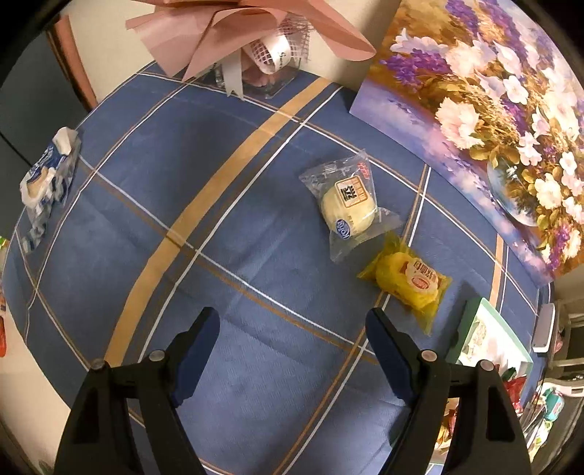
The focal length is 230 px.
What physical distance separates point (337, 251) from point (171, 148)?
252mm

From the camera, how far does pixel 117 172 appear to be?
23.2 centimetres

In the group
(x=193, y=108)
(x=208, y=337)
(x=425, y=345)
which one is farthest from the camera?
(x=193, y=108)

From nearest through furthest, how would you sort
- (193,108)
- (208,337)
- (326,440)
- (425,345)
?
(208,337) < (326,440) < (425,345) < (193,108)

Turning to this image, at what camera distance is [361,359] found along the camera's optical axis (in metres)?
0.21

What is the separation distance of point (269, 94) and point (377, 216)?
262 mm

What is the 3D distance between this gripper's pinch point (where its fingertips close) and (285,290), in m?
0.09

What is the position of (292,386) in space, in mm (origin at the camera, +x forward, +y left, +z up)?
(196, -2, -136)

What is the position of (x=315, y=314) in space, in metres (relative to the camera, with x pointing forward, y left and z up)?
(0.218, -0.024, -0.064)

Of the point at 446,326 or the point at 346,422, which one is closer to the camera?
the point at 346,422

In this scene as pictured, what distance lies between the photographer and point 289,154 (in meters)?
0.27

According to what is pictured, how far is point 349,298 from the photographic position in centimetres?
22.7

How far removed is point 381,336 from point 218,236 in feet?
0.62

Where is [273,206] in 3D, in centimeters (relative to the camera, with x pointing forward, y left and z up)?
(24.4, 2.0, 4.8)

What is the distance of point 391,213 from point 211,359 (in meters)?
0.24

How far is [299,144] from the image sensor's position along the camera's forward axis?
272 mm

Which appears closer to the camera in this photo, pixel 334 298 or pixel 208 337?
pixel 208 337

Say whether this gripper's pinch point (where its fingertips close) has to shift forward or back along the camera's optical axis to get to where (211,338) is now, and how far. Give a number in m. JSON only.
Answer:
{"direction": "back", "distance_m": 0.034}

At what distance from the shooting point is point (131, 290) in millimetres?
199

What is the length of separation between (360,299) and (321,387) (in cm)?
10.3

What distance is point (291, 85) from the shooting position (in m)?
0.31

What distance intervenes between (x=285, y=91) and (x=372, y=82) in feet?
0.47

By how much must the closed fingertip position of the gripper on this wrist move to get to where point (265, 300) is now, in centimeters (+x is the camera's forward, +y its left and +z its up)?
(8.6, 2.5, -1.5)

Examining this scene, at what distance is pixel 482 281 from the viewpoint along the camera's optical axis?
255 mm

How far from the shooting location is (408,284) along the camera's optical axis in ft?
0.65

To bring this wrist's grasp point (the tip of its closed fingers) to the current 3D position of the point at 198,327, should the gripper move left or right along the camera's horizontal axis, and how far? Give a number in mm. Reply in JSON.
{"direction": "left", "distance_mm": 40}

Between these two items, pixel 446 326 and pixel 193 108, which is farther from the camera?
pixel 193 108
